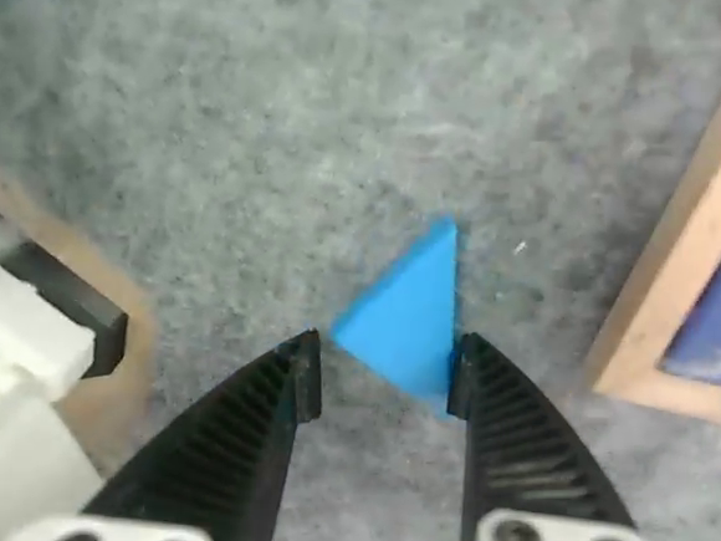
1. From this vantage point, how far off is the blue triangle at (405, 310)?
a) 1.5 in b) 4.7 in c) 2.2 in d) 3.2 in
b)
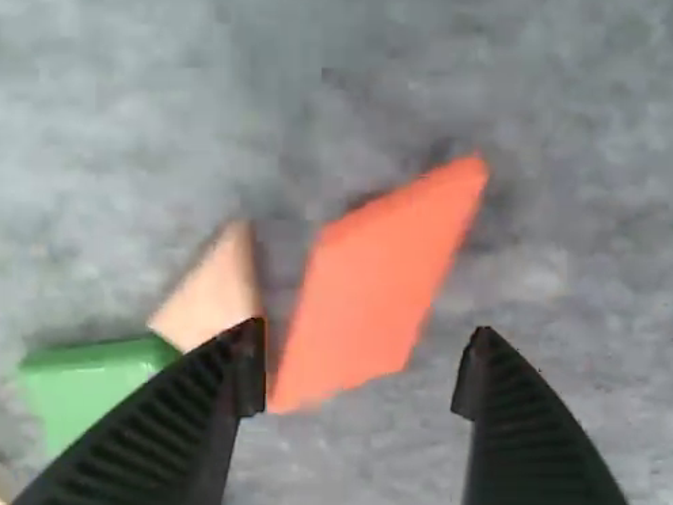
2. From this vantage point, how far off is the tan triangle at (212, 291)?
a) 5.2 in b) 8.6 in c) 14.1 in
a)
